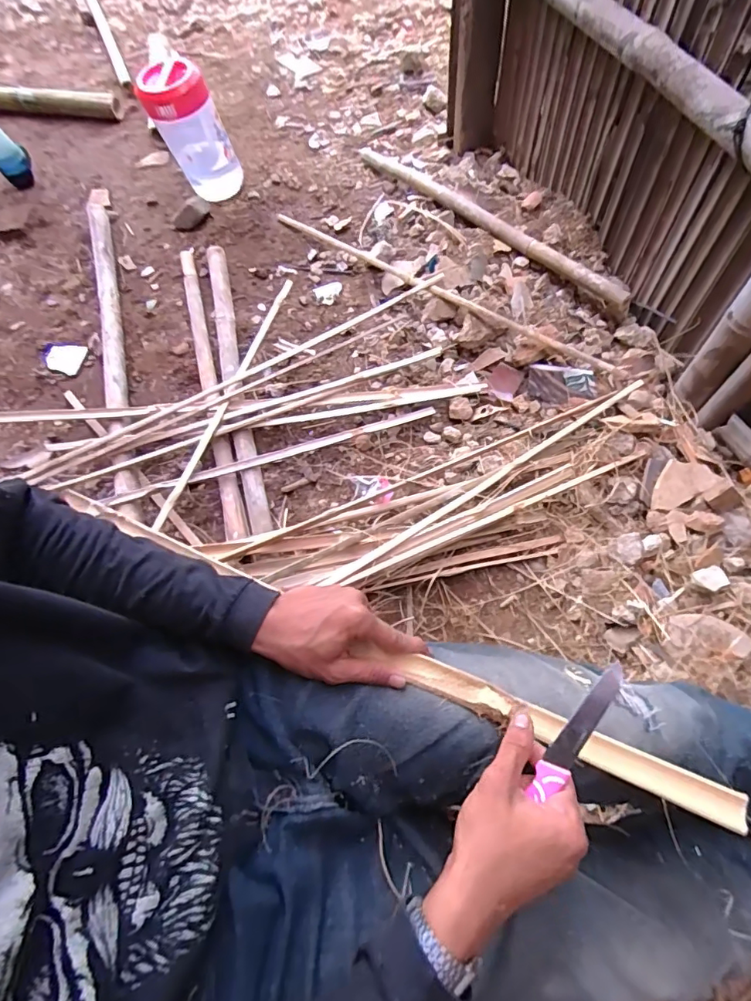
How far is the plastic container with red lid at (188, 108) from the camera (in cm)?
127.5
